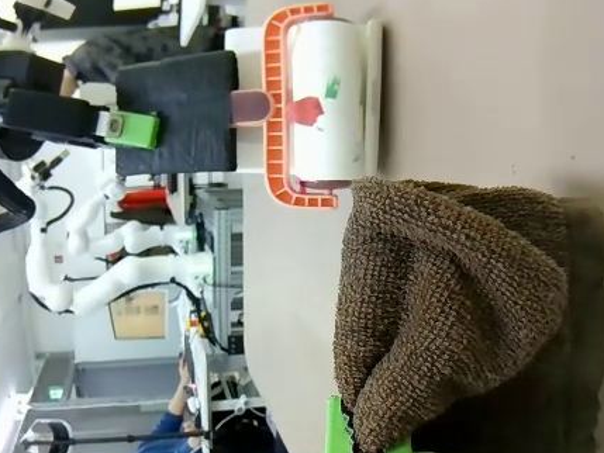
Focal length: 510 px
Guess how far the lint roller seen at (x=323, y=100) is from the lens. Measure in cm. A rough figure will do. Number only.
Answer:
30
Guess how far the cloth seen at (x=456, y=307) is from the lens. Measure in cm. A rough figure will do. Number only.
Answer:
11
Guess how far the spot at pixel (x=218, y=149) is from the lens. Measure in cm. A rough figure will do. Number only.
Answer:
33
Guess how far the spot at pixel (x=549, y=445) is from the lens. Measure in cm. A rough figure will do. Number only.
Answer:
15
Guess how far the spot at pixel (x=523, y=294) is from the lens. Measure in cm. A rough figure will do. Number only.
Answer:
11
